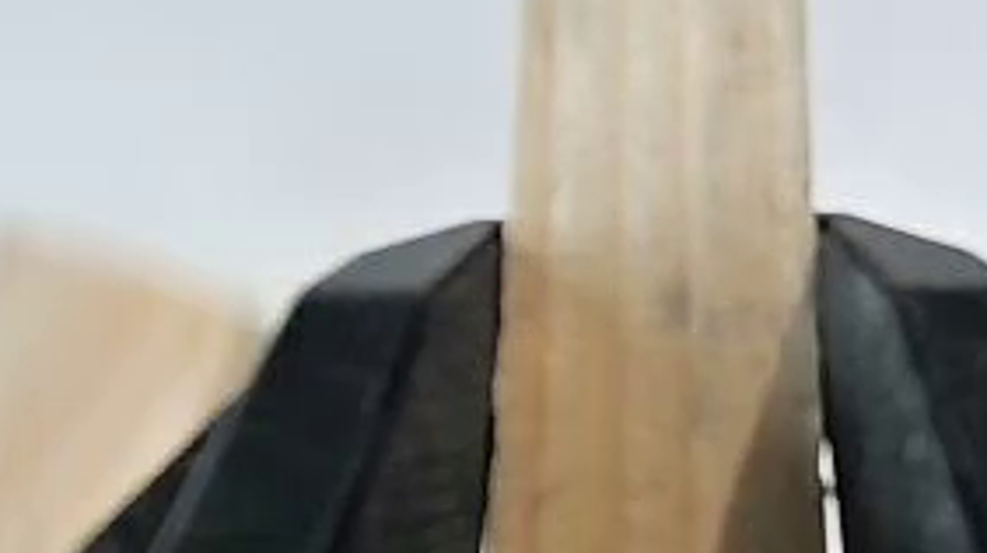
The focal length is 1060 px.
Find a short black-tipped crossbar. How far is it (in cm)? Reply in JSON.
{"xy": [666, 26], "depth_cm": 10.4}
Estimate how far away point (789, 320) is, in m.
0.093
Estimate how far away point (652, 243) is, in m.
0.097
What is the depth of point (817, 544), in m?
0.086
